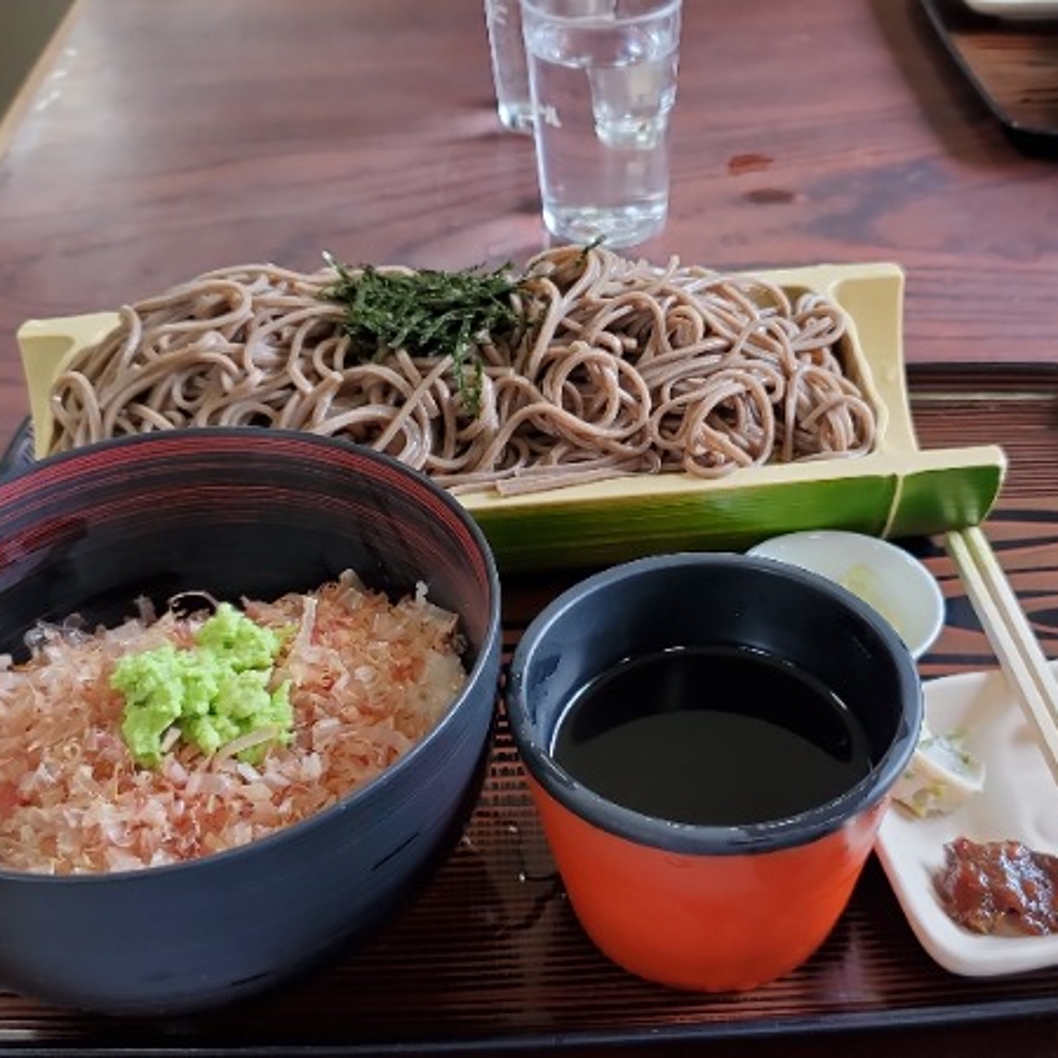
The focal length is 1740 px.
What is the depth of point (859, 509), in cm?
44.6
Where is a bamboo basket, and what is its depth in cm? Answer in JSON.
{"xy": [680, 497], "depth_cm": 43.1}
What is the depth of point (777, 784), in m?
0.360
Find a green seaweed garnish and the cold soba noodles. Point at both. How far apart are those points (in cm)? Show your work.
Green seaweed garnish: at (433, 313), depth ≈ 48.4 cm
Cold soba noodles: at (504, 389), depth ≈ 47.3 cm
Difference across the image ≈ 3.0 cm
Depth difference = 48.4 - 47.3 = 1.1 cm
Distance = sqrt(difference across the image^2 + depth difference^2) = sqrt(3.0^2 + 1.1^2) = 3.2 cm
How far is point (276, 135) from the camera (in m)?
0.665
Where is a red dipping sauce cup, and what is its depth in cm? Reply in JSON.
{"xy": [652, 800], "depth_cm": 35.3}
